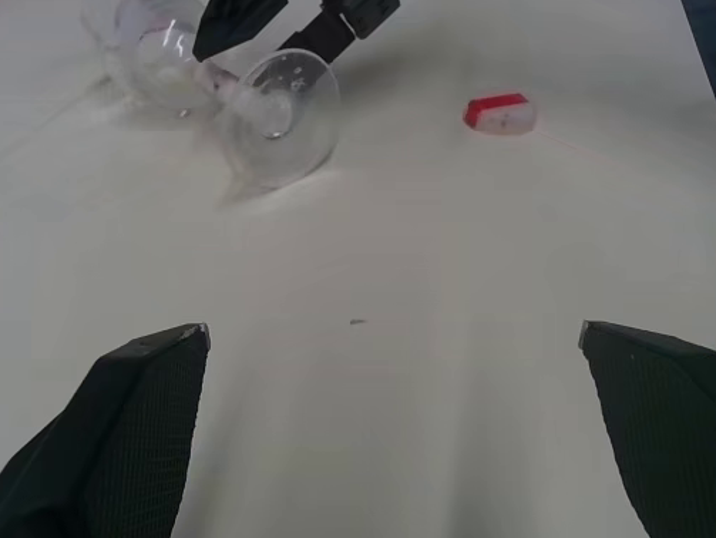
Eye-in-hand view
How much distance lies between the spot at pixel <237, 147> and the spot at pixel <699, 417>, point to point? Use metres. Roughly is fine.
It comes to 0.26 m.
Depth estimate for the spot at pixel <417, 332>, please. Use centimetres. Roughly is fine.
It's about 21 cm away.
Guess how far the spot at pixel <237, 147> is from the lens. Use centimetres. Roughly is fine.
The camera is 30 cm from the spot at pixel <237, 147>.
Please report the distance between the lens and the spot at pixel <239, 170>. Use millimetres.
Around 297 mm.
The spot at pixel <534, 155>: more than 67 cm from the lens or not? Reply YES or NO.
NO.
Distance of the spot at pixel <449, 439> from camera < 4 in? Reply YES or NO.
NO.
